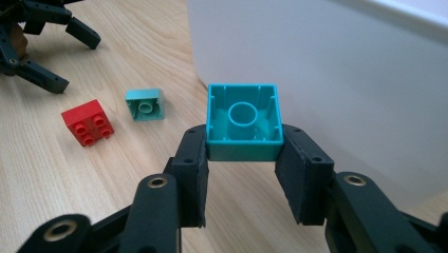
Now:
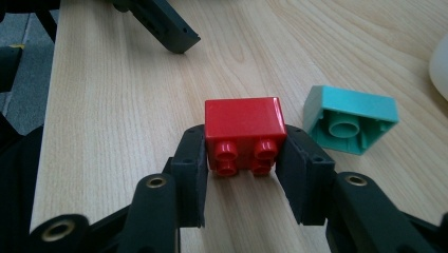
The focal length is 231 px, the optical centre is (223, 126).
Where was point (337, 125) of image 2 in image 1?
[141, 106]
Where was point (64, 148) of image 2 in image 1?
out of view
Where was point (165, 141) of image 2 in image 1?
[56, 140]
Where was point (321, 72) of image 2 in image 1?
[148, 84]
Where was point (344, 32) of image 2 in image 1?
[164, 60]
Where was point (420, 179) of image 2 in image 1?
[190, 122]
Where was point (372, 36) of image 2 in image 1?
[179, 59]
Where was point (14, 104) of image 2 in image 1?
out of view
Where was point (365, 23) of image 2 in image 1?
[176, 53]
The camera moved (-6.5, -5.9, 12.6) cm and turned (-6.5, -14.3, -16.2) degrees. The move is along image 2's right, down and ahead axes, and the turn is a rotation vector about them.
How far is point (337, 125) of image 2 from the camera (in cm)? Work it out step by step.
In image 1: (141, 106)
Lens distortion: small
With the camera's turn undone = (141, 106) rotated by (6.5, 14.3, 16.2) degrees = (212, 68)
Parallax in x = 212 - 337 = -125 px
Pixels from centre = 212 - 223 = -11 px
Depth = (focal length * move right - pixels from centre * move ahead) / parallax = (231 * (-6.5) - (-11) * 12.6) / (-125) = (-1501.5 - (-138.6)) / (-125) = -1362.9 / (-125) = 10.9 cm
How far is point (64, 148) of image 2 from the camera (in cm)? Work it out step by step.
In image 1: out of view, so can't triangulate
Estimated depth ≈ 12.2 cm
